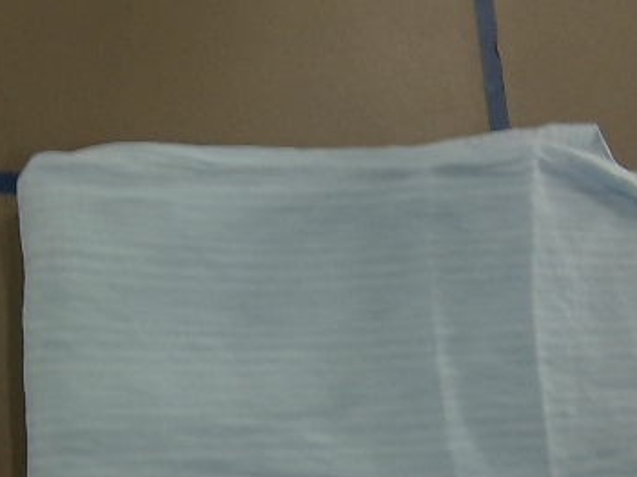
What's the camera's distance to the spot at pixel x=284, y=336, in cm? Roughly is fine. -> About 35 centimeters.
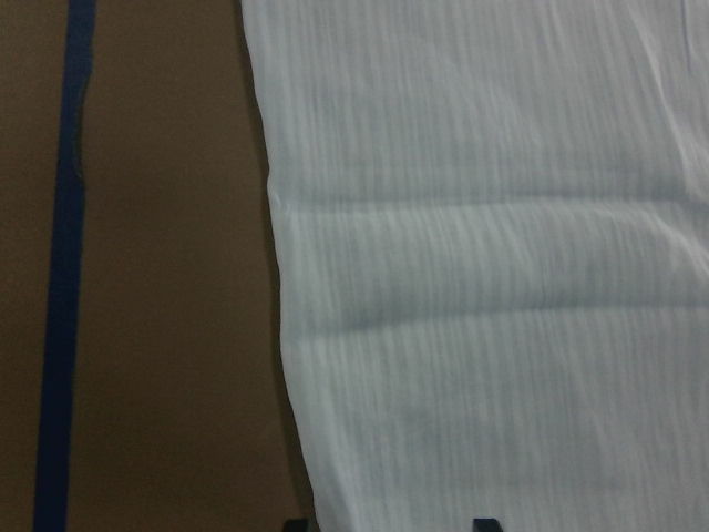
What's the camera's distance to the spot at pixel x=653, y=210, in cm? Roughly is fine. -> About 19 centimeters.
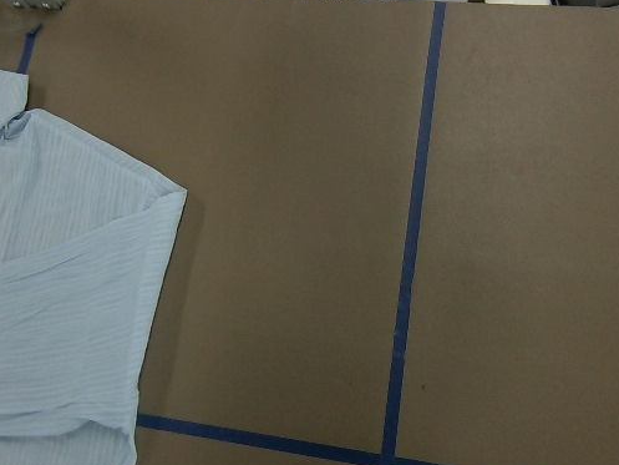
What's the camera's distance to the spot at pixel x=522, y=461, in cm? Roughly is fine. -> About 41 centimeters.
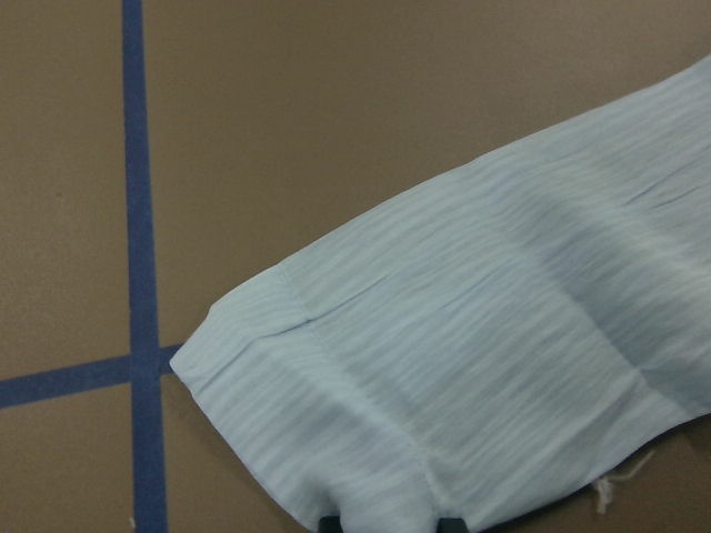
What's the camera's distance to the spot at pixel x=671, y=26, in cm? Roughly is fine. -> About 26 centimeters.
